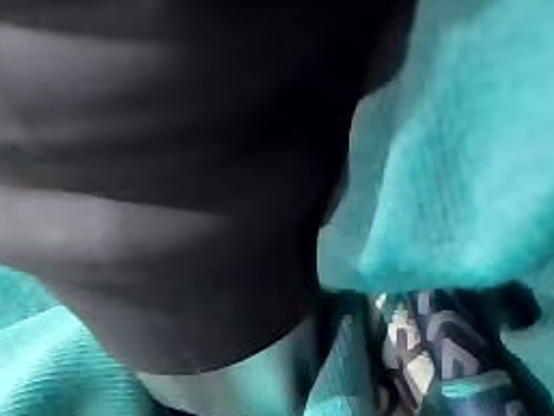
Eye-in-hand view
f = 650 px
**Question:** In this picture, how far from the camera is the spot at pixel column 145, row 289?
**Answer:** Maybe 6.6 centimetres.

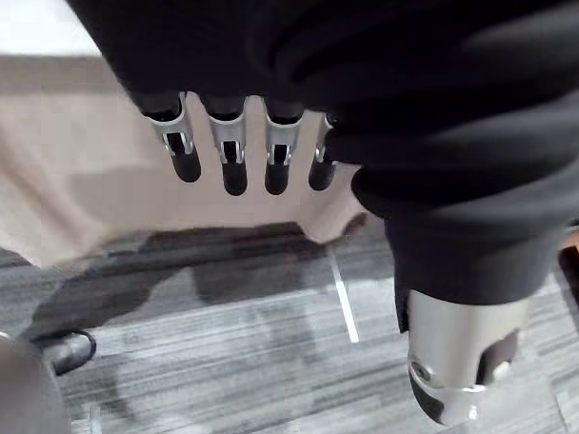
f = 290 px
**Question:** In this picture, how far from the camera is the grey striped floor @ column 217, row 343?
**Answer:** Maybe 51.5 centimetres.

